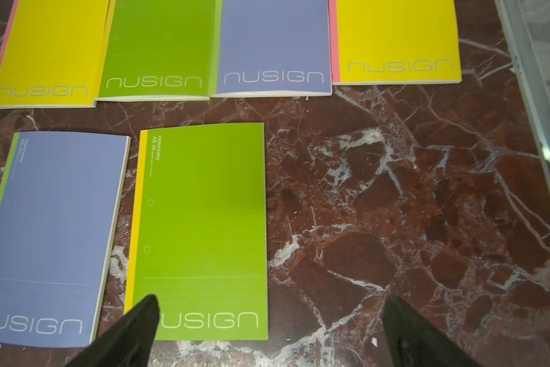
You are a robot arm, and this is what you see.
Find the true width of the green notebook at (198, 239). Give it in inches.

5.9 inches

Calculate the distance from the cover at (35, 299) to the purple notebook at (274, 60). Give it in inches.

14.3 inches

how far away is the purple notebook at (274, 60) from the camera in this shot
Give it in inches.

10.9 inches

